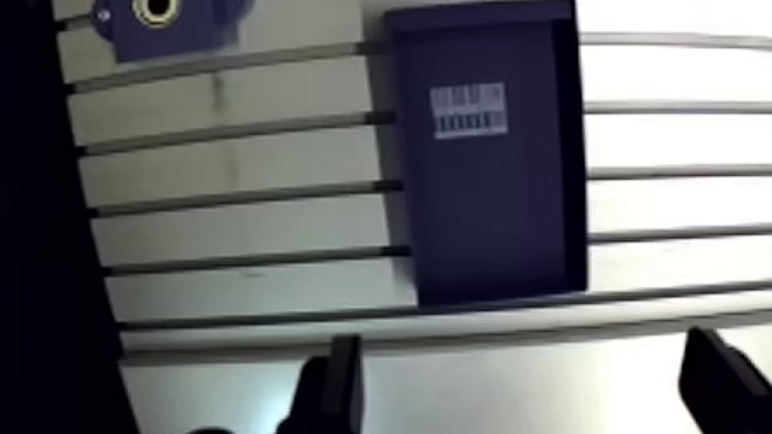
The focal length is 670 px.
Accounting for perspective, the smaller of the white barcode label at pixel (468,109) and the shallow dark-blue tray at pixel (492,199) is the white barcode label.
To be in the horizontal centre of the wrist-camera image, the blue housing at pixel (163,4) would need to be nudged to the right.
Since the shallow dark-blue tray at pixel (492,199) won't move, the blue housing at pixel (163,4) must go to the right in the image to meet it.
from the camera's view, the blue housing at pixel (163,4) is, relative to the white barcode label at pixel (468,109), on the left.
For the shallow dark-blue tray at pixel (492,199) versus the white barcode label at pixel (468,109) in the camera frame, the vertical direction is down.
